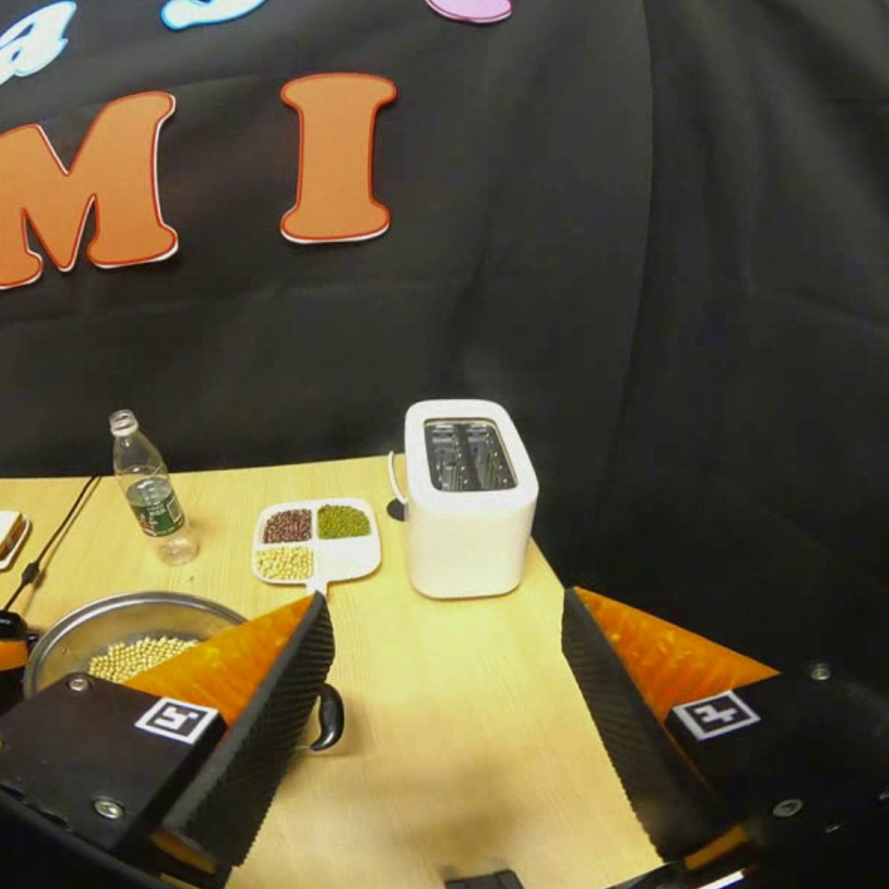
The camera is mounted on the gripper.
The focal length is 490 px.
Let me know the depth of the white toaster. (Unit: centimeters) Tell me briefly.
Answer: About 43.8 centimeters.
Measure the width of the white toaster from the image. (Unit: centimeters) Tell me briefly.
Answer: 10.6 centimeters, roughly.
